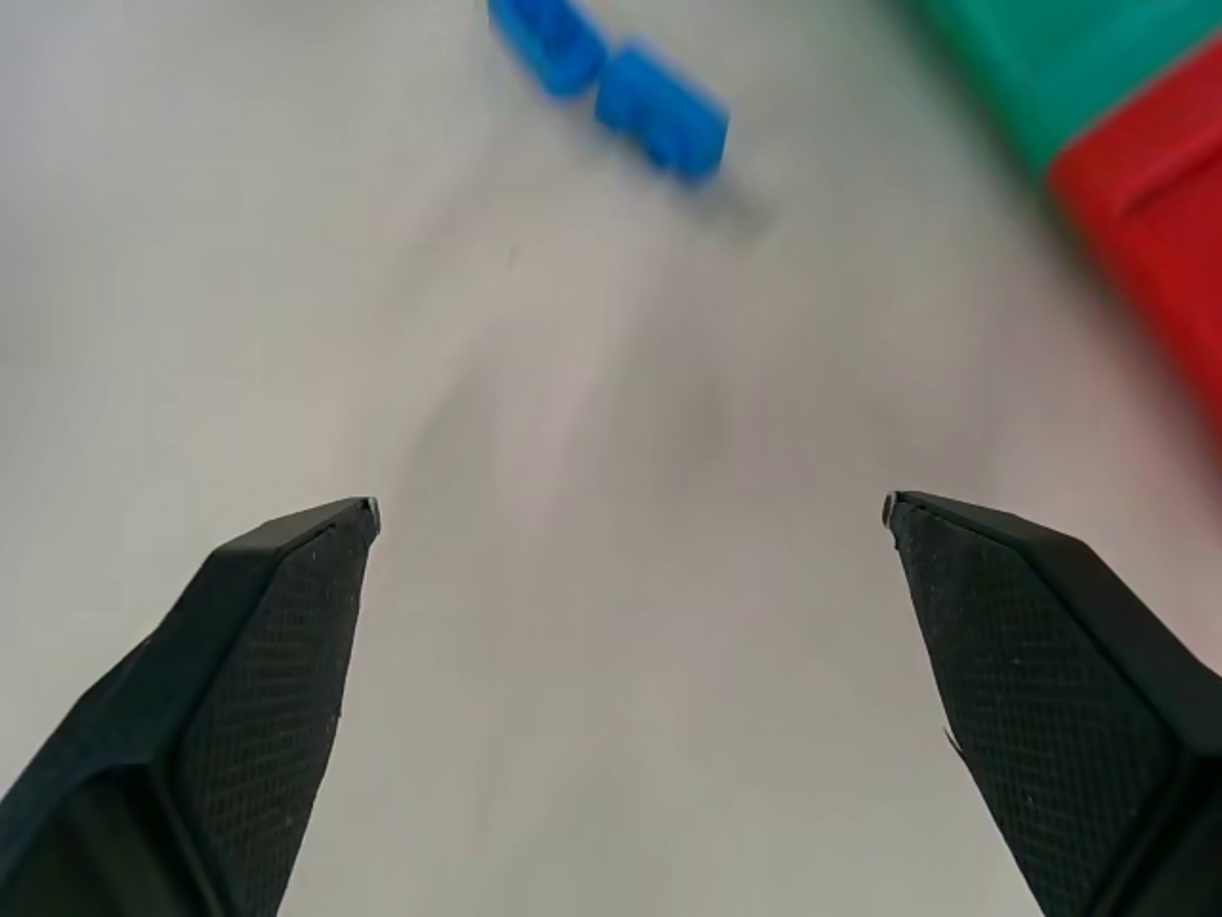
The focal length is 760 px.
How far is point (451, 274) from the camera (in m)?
0.17
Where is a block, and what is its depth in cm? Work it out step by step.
Pixel: (646, 104)
Opposite edges: (603, 72), (720, 158)
Span in pixels = √((720 - 603)² + (158 - 72)²) = 145 px
True span ≈ 3.3 cm
Depth = focal length · true span / span in pixels = 760 · 3.3 / 145 = 17.3 cm
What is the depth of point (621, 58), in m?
0.16
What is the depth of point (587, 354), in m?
0.16
